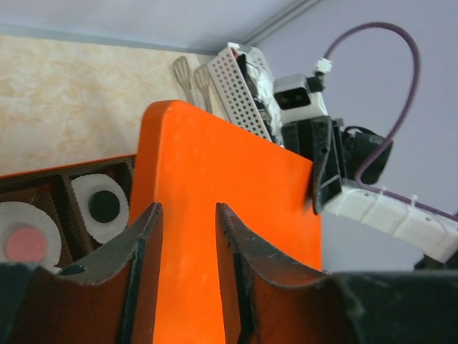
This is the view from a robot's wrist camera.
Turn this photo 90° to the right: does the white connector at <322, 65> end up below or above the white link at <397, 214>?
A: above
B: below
A
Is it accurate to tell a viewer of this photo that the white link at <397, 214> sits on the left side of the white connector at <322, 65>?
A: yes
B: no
B
